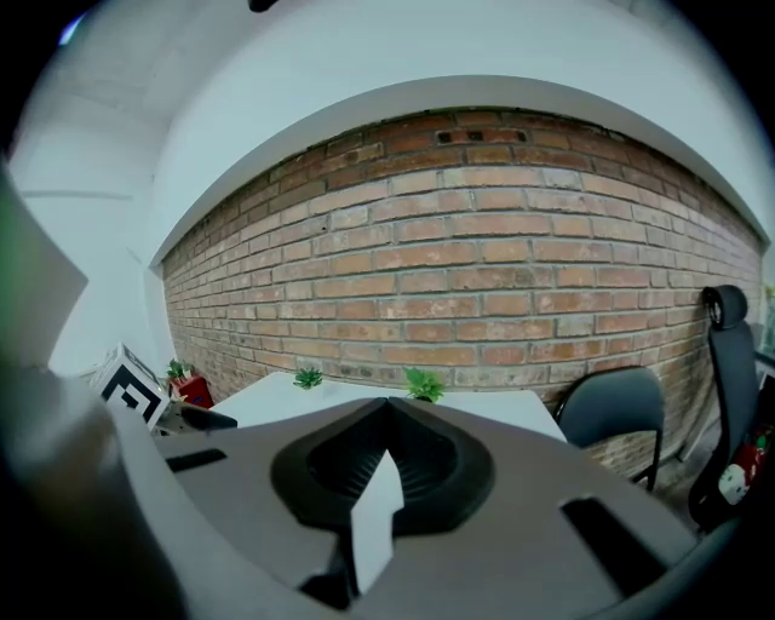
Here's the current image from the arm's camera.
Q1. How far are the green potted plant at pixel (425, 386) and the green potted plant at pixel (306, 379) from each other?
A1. Looks like 27.3 cm.

